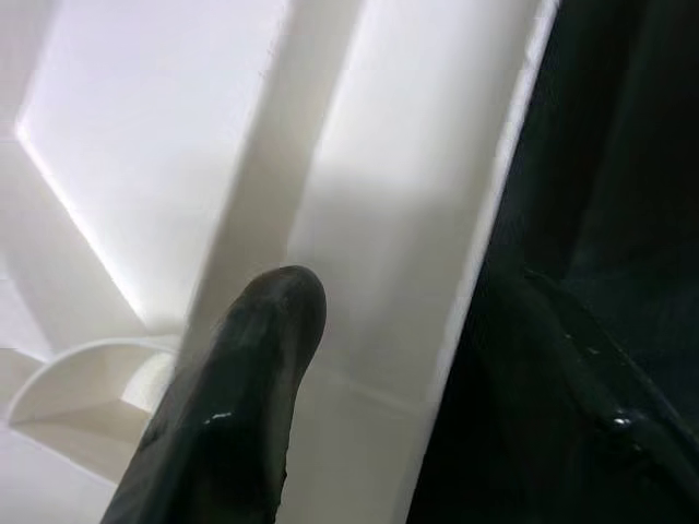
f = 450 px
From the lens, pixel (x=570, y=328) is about 2.6 in away.
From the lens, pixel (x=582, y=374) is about 2.3 in away.
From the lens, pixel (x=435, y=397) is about 3.2 in away.
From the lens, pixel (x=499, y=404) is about 2.9 in away.
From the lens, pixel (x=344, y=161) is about 6.2 in away.
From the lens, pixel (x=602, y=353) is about 2.4 in away.
